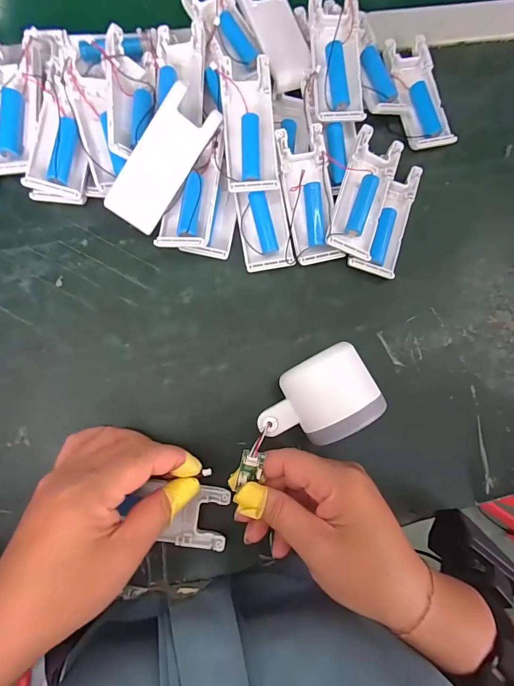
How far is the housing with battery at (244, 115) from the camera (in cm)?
28.7
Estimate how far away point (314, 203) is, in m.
0.290
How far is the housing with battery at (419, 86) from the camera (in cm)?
33.5
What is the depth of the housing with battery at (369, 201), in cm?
30.4
